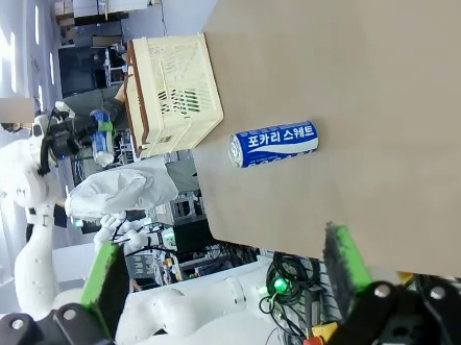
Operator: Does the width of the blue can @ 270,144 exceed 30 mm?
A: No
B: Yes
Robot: B
